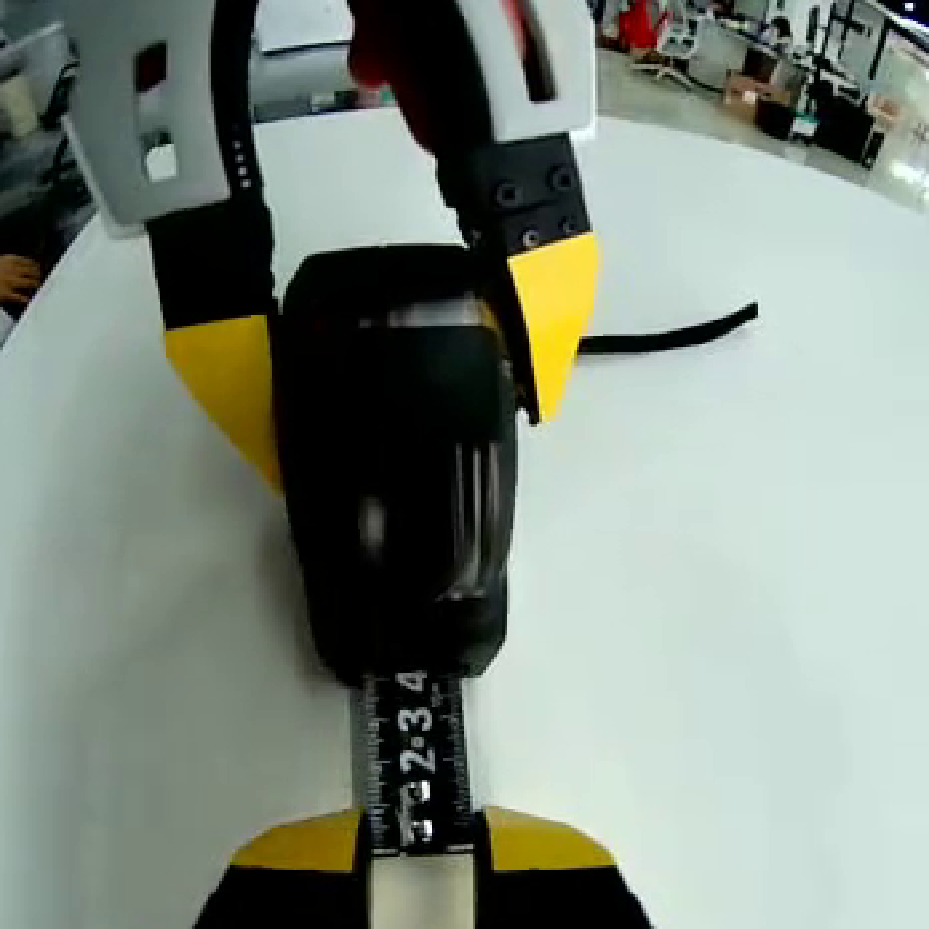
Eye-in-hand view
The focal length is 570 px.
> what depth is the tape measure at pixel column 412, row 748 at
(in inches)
4.8in
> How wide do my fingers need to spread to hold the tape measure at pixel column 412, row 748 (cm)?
2.4cm
